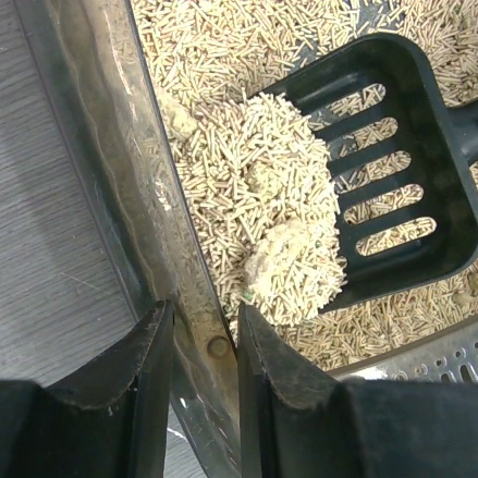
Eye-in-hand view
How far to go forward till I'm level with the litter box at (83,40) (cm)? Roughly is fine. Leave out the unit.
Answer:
5
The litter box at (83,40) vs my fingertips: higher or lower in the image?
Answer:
Higher
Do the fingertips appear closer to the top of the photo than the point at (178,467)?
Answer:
Yep
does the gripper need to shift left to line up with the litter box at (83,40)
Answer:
Yep
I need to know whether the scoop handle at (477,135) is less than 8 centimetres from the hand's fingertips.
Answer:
Nope
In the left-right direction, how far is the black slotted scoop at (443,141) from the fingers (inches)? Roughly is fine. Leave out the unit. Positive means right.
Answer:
+4
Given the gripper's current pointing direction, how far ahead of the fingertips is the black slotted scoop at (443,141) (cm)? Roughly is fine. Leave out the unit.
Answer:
5
